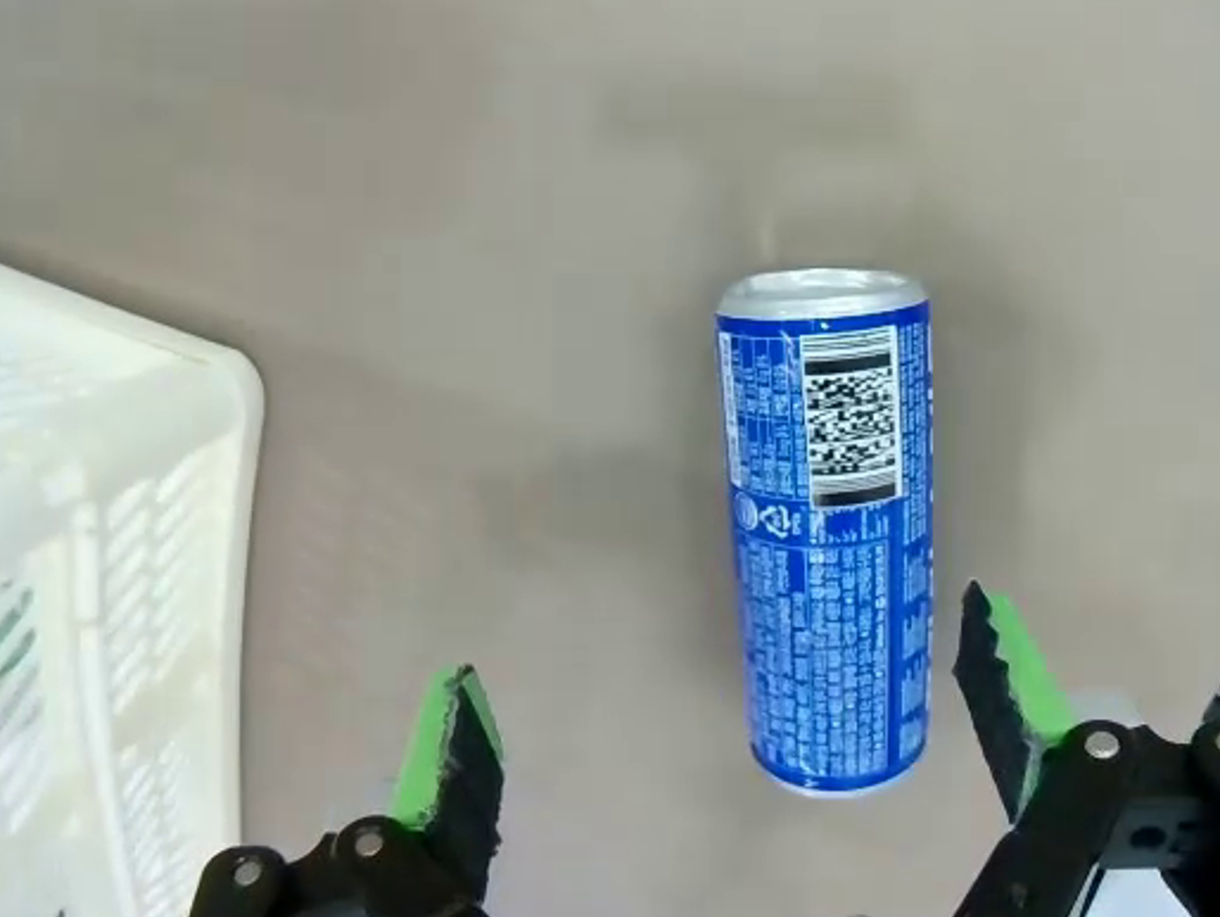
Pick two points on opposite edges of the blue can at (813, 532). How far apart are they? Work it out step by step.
Real size ≈ 4.8 cm
Endpoints: (731, 538), (930, 525)
Size in the image = √((930 − 731)² + (538 − 525)²) = 199 px
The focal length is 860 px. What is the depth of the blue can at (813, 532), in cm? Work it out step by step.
Depth = focal length × real size / size in the image = 860 × 4.8 / 199 = 20.7 cm
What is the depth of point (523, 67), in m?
0.22
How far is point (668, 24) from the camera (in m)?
0.21
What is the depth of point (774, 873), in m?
0.28
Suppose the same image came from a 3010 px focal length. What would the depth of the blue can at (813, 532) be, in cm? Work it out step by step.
Depth = focal length × real size / size in the image = 3010 × 4.8 / 199 = 72.6 cm
